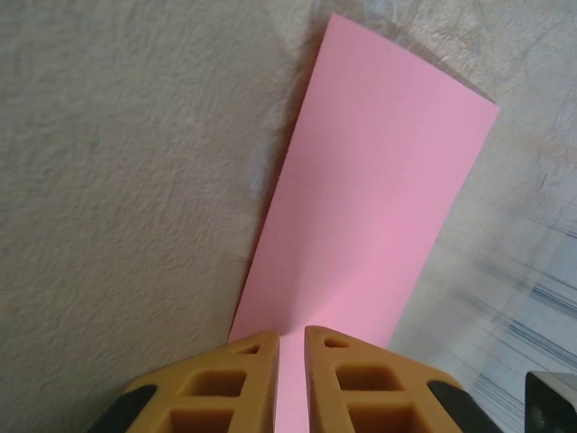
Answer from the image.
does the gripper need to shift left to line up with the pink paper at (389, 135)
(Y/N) N
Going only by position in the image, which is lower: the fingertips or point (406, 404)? point (406, 404)
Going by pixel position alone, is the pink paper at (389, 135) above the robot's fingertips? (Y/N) Y
